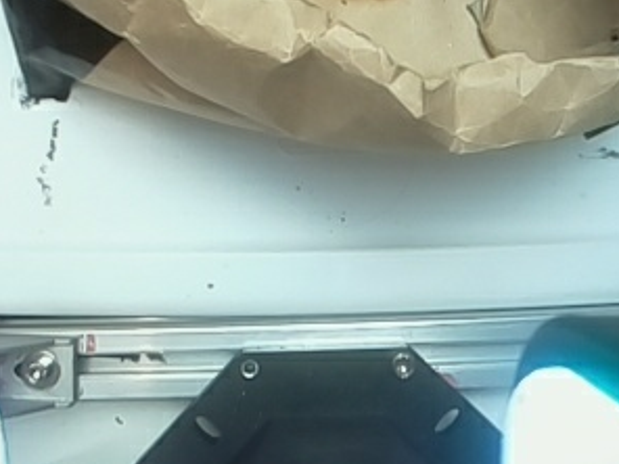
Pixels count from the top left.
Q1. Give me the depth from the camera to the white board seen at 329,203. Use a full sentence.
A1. The z-distance from the camera to the white board seen at 329,203 is 292 millimeters.

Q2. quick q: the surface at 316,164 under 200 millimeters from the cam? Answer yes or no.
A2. No

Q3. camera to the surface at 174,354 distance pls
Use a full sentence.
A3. The distance from the camera to the surface at 174,354 is 291 millimeters.

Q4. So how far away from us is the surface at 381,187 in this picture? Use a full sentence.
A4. As far as I can tell, the surface at 381,187 is 293 millimeters from the camera.

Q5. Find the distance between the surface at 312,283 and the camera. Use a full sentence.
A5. As far as I can tell, the surface at 312,283 is 293 millimeters from the camera.

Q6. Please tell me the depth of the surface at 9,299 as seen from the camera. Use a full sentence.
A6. The surface at 9,299 appears at a camera distance of 284 millimeters.

